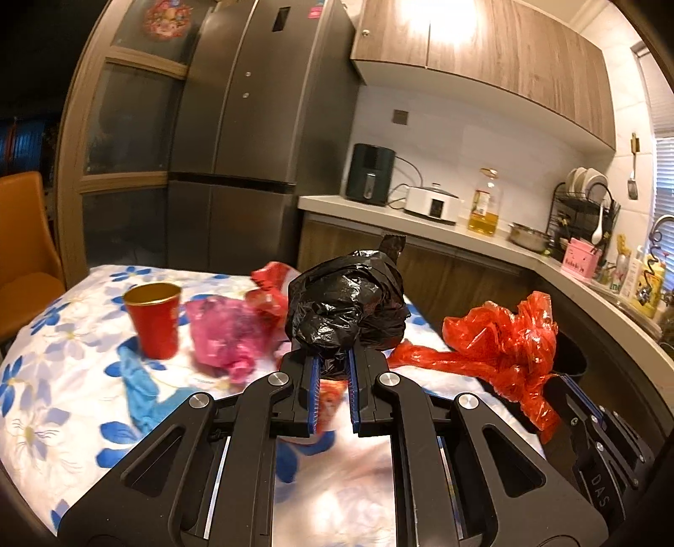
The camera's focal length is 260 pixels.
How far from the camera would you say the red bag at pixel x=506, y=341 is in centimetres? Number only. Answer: 13.5
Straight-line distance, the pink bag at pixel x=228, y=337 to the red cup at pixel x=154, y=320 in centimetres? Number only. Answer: 9.1
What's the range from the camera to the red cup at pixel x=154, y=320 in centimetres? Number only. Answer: 23.3
